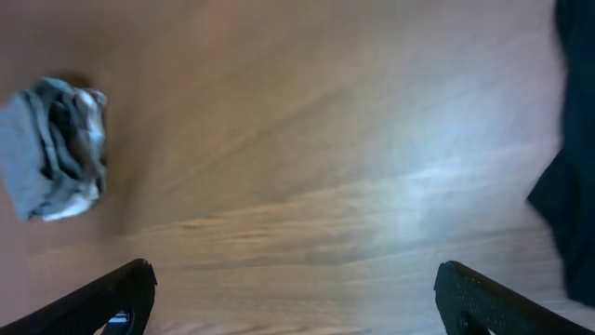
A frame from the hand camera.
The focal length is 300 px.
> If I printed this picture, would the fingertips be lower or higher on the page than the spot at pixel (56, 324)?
The fingertips are higher in the picture.
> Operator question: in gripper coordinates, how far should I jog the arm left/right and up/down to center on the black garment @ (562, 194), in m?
Move 0.226 m to the right and 0.055 m down.
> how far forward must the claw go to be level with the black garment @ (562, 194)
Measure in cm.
Close to 15.0 cm.
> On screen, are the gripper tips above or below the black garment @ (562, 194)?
In the picture, the gripper tips are below the black garment @ (562, 194).
